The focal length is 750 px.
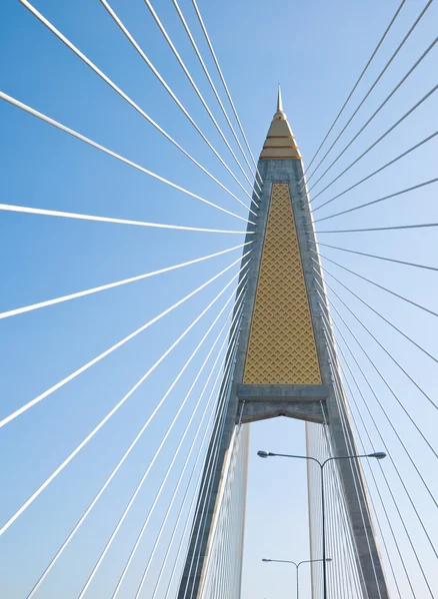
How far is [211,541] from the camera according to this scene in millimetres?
19609

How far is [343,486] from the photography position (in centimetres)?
1983

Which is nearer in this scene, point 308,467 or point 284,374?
point 284,374

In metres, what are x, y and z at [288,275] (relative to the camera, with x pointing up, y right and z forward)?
(0.75, 2.12, 22.78)

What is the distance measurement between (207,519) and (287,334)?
589cm

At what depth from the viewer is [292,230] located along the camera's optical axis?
23.1 m

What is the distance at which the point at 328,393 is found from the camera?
2128cm

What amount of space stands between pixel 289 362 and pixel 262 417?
179 cm

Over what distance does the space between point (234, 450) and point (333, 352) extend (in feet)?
13.3

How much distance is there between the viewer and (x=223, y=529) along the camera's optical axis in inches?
835

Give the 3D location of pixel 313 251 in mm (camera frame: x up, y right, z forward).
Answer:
(1472, 2868, 22719)

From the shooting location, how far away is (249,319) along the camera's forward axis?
883 inches

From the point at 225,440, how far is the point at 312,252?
6296 mm

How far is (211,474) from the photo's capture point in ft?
66.5

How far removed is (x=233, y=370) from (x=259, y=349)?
1026 mm

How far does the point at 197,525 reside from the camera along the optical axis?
19.7m

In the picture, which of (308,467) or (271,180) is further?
(308,467)

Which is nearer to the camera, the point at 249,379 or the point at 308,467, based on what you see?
the point at 249,379

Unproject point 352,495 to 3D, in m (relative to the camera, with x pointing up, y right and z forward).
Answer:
(-5.12, 3.48, 19.52)

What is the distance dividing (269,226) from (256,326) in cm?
328

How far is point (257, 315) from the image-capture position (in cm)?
2258
